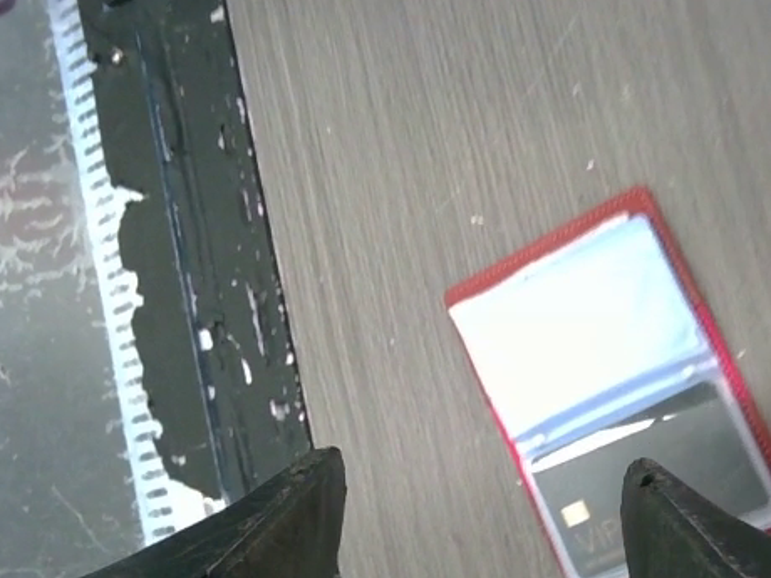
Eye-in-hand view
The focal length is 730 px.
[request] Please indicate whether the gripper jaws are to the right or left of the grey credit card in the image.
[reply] Left
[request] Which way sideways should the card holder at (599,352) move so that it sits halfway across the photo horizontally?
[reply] Left
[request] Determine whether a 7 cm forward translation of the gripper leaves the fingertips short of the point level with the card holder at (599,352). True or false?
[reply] True
